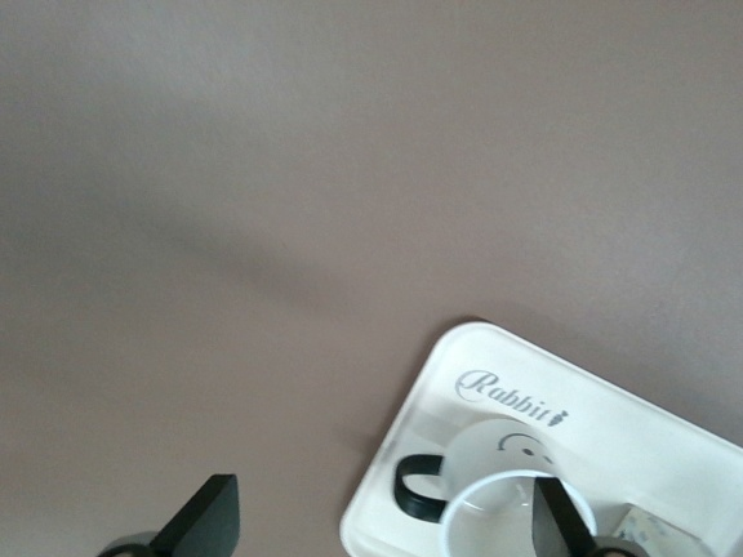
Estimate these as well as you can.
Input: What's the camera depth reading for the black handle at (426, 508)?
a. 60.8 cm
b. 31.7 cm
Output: b
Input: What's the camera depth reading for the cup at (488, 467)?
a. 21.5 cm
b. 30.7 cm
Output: b
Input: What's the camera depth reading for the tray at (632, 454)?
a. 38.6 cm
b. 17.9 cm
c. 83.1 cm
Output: a
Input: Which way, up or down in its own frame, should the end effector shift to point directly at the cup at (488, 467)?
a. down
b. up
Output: a
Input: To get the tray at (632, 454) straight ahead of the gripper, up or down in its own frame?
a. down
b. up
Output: a
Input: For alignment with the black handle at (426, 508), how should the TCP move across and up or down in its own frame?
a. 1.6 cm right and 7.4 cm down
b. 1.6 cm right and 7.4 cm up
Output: a
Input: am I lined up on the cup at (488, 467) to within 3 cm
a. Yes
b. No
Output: b
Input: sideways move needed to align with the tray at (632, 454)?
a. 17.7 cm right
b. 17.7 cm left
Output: a
